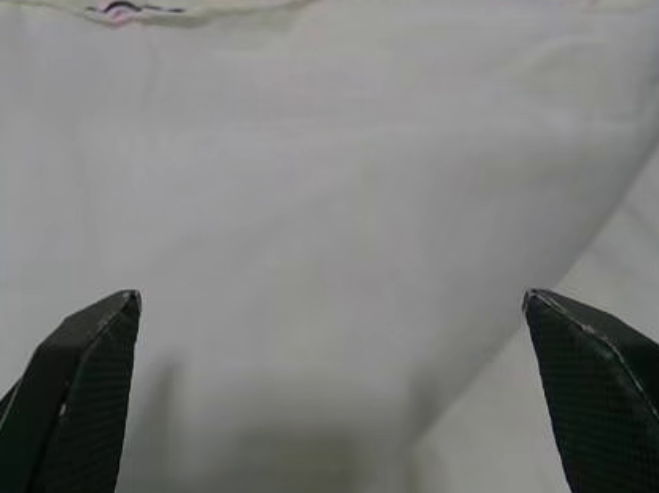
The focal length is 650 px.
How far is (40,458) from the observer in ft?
0.227

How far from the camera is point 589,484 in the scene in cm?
9.5

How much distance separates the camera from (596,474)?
0.093 metres

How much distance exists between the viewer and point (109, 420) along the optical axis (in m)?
0.092

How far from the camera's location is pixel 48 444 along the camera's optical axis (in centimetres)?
7.1

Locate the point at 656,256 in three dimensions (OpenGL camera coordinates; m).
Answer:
(0.184, -0.005, -0.380)

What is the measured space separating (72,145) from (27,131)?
0.82 inches

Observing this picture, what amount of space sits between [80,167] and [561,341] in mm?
192

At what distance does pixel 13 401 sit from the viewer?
3.00 inches

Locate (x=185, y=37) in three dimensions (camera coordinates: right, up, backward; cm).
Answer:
(-6.0, 8.8, -26.2)

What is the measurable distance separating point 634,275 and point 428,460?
0.177m

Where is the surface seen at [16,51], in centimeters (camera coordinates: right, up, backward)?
(-13.8, 8.6, -26.9)

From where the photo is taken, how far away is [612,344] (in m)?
0.092

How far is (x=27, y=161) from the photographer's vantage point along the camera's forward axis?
0.781 ft

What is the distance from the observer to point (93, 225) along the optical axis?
22.0 centimetres

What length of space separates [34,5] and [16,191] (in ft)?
0.358
